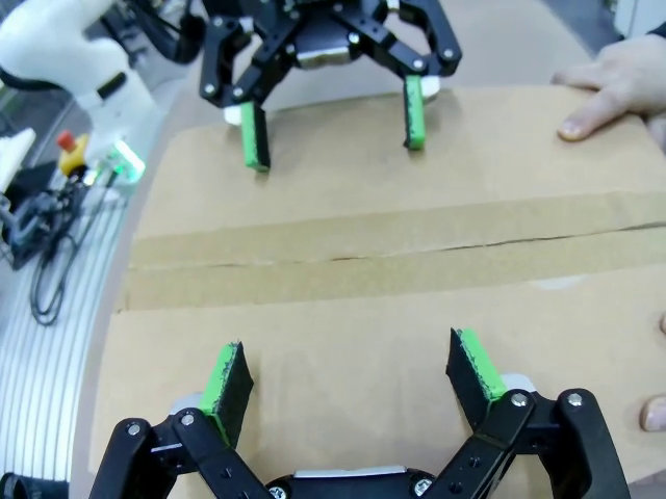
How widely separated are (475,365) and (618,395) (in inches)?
3.11

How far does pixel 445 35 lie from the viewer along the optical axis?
0.19 meters

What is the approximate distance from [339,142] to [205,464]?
19.4cm

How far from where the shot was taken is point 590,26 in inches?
67.96

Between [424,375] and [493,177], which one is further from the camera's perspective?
[493,177]

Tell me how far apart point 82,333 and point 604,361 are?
632 millimetres

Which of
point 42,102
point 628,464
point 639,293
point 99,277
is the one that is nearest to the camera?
point 628,464

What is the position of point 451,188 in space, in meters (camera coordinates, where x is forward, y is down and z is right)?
(0.198, -0.037, 0.064)

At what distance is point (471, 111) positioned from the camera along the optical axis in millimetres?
225

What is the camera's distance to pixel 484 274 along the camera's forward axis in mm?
169

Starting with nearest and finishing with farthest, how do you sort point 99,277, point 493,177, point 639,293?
1. point 639,293
2. point 493,177
3. point 99,277

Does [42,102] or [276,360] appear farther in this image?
[42,102]

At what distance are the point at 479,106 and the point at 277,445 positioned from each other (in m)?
0.23

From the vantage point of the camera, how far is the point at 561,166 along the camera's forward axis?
191 mm

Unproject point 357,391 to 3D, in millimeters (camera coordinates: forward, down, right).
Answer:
(154, 57, 10)

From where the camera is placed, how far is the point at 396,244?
187mm

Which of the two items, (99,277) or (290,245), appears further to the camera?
(99,277)

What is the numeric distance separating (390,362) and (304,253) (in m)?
0.07

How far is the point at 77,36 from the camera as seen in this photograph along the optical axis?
14.85 inches

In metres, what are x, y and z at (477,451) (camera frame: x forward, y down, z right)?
(0.090, 0.053, 0.039)

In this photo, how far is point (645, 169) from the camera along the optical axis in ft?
0.58

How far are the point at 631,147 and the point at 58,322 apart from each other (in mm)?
756

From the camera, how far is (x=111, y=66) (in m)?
0.46
